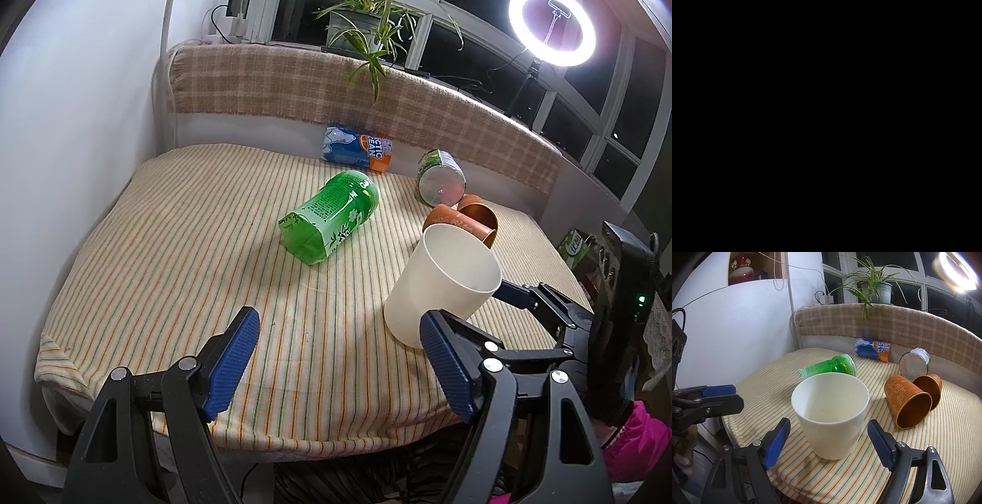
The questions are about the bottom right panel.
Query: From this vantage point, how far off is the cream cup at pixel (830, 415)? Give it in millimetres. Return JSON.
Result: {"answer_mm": 157}
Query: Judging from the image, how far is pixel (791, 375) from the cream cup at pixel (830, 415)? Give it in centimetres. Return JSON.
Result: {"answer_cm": 23.0}
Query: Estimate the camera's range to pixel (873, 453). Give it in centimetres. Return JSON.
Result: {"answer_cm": 14.4}
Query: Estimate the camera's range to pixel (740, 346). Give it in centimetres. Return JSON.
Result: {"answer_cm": 36.0}
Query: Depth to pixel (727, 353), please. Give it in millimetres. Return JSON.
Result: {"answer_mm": 322}
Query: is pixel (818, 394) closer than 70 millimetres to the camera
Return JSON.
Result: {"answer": false}
